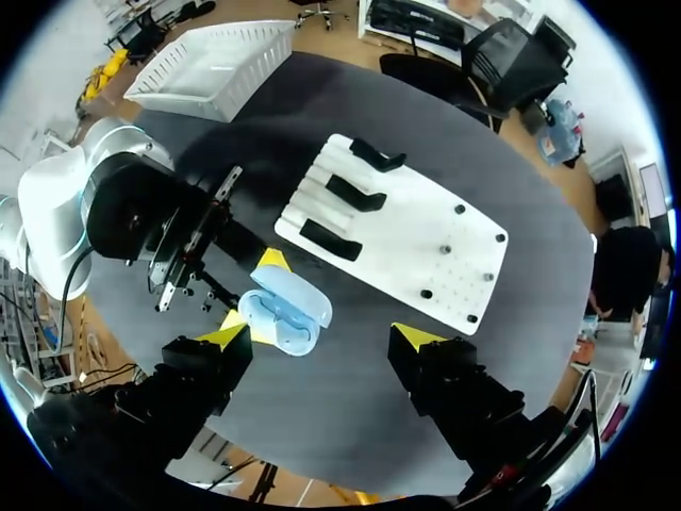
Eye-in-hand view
the case near (285, 309) vs the board near (426, 245) nearer - The case
true distance the case near (285, 309) to the board near (426, 245) - 20.4 cm
the point at (480, 298) to the point at (325, 423) straight line - 26.9 cm
estimated depth of the point at (325, 423) - 23.9 cm
depth reading for the point at (429, 275) - 25.4 cm
camera range to the point at (360, 342) - 25.3 cm
lens-to-point at (414, 161) distance - 28.2 cm
sensor-to-point at (400, 400) distance - 23.9 cm
